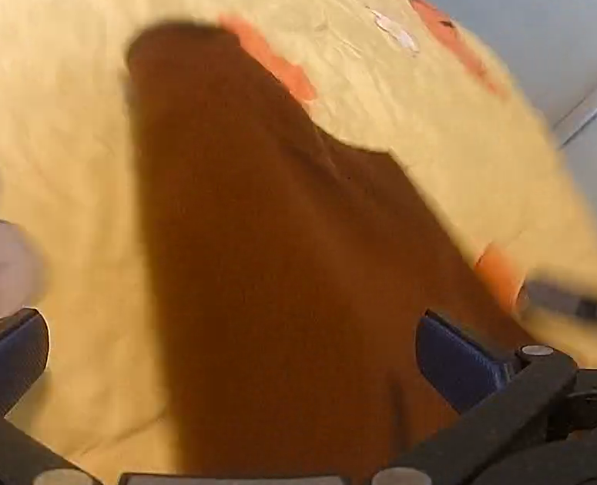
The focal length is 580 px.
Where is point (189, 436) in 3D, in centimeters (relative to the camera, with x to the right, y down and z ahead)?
(-3.1, 5.8, 16.2)

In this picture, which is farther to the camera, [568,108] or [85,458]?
[568,108]

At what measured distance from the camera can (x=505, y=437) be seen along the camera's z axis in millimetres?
75

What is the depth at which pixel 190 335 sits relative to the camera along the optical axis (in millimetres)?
181

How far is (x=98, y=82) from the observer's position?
0.736 ft

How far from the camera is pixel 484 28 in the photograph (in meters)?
1.093

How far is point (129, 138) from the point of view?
21.7 centimetres

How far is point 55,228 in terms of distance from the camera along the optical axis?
173 millimetres

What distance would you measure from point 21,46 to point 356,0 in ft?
1.255

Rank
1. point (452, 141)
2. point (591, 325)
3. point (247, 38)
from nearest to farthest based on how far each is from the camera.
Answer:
point (591, 325) < point (247, 38) < point (452, 141)

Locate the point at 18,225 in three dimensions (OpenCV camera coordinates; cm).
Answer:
(-8.6, -0.4, 16.4)

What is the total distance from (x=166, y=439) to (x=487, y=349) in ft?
0.317

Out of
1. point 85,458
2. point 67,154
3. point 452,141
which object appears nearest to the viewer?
point 85,458

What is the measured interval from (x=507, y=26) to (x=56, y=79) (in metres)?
1.050

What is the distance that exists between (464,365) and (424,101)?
387 mm

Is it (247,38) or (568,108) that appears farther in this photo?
(568,108)

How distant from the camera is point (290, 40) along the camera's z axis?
14.38 inches

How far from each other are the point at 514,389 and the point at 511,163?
0.484 meters

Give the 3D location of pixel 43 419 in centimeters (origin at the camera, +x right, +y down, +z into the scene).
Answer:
(-6.5, 4.8, 13.6)

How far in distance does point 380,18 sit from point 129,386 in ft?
1.541

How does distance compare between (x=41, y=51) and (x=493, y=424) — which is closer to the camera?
(x=493, y=424)

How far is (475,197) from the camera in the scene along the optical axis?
419mm

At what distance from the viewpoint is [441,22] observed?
692 mm
